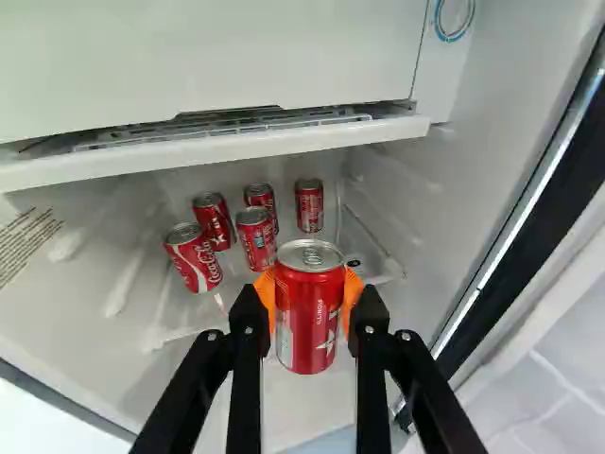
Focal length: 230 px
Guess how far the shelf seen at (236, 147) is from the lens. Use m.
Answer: roughly 0.176m
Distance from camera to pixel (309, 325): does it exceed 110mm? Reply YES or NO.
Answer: YES
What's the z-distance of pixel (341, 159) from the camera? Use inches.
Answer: roughly 20.1in
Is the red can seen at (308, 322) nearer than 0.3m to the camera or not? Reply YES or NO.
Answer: YES
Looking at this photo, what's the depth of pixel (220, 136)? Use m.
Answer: roughly 0.173m
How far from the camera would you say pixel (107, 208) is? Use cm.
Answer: roughly 27.7cm
